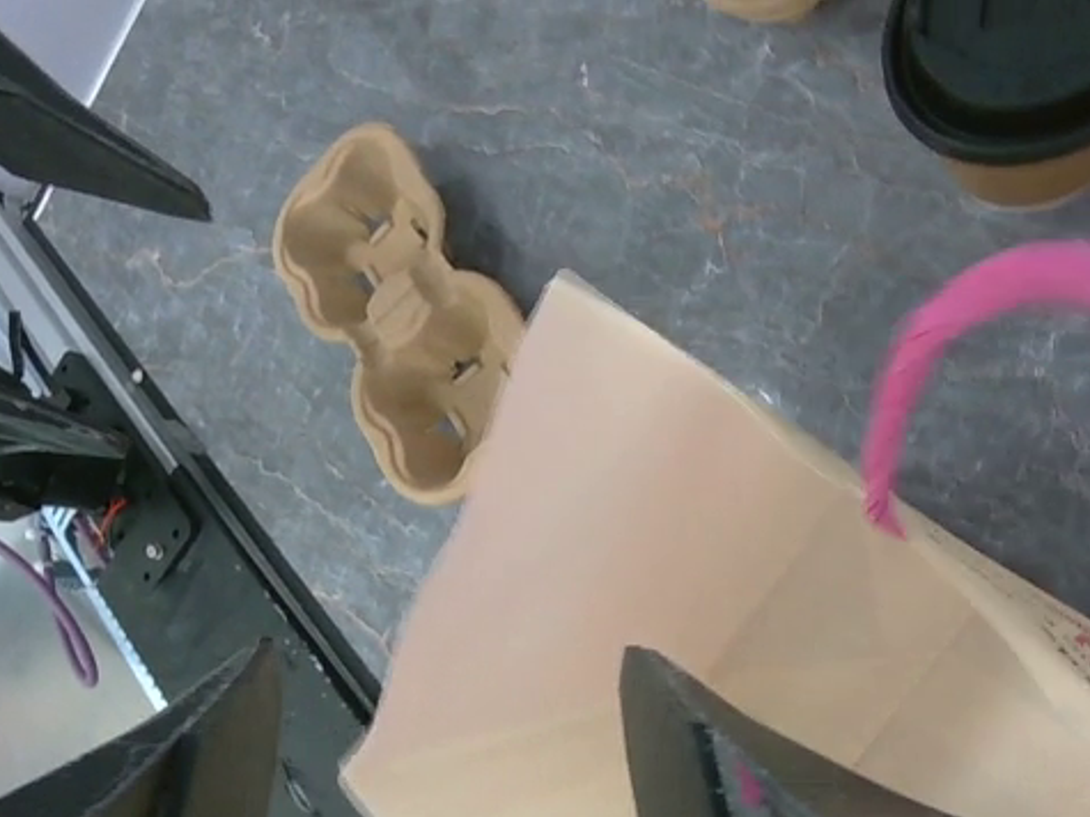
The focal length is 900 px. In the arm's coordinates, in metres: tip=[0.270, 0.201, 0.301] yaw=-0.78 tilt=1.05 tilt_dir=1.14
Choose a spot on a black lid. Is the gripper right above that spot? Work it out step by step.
Black lid: pixel (1003, 76)
Going straight down, the gripper lands at: (787, 640)
Offset right in the picture ~ 0.089 m
Offset up in the picture ~ 0.173 m
Picture right, in the arm's axes = (cos(yaw), sin(yaw)) = (cos(-0.78), sin(-0.78)) = (0.711, -0.703)
Picture up, in the arm's axes = (-sin(yaw), cos(yaw)) = (0.703, 0.711)
Move = offset right * picture right + offset up * picture up = 0.089 * (0.711, -0.703) + 0.173 * (0.703, 0.711) = (0.185, 0.060) m
Goal = tip + move = (0.270, 0.201) + (0.185, 0.060) = (0.455, 0.261) m
Length of the move = sqrt(0.185**2 + 0.060**2) = 0.194 m
Lined up (within 0.02 m)? 0.194 >= 0.02, so no
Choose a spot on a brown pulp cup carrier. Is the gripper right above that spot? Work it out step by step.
Brown pulp cup carrier: pixel (432, 329)
Going straight down, the gripper lands at: (787, 640)
Offset right in the picture ~ -0.166 m
Offset up in the picture ~ 0.159 m
Picture right, in the arm's axes = (cos(yaw), sin(yaw)) = (cos(-0.78), sin(-0.78)) = (0.711, -0.703)
Picture up, in the arm's axes = (-sin(yaw), cos(yaw)) = (0.703, 0.711)
Move = offset right * picture right + offset up * picture up = -0.166 * (0.711, -0.703) + 0.159 * (0.703, 0.711) = (-0.006, 0.230) m
Goal = tip + move = (0.270, 0.201) + (-0.006, 0.230) = (0.264, 0.431) m
Length of the move = sqrt((-0.006)**2 + 0.230**2) = 0.230 m
Lined up (within 0.02 m)? 0.230 >= 0.02, so no
